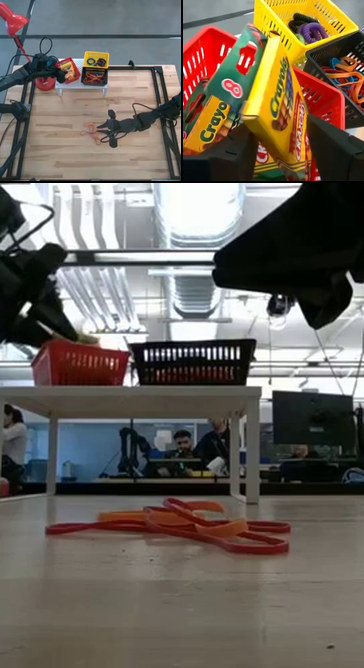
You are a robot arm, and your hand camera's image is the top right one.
What's the sideways correction so the jaws line up with the yellow basket at (x=334, y=20)?
Answer: Estimate: 11.0 cm right.
Would the gripper still be short of the yellow basket at (x=334, y=20) after advancing 10 cm in the direction it points?
Answer: yes
